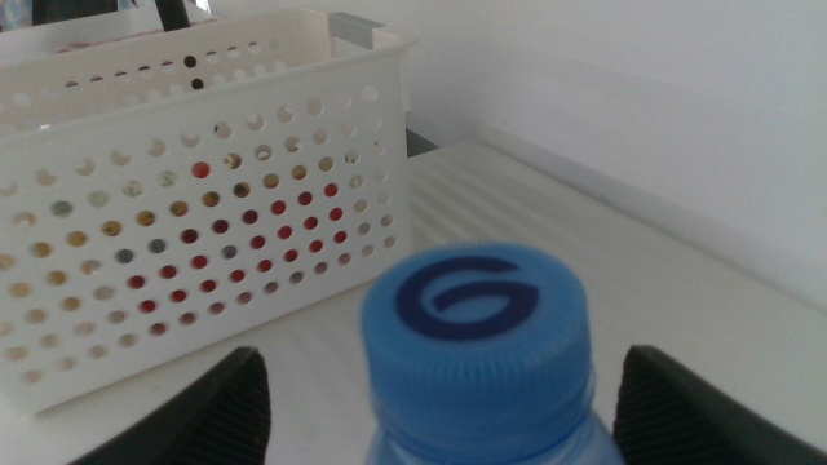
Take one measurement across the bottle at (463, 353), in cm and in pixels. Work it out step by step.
Real size ≈ 11.2 cm
Opposite edges: (366, 353), (589, 353)
Size in the image = 589 - 366 = 223 px
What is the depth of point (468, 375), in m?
0.252
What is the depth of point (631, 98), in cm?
38.8
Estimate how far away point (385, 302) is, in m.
0.304
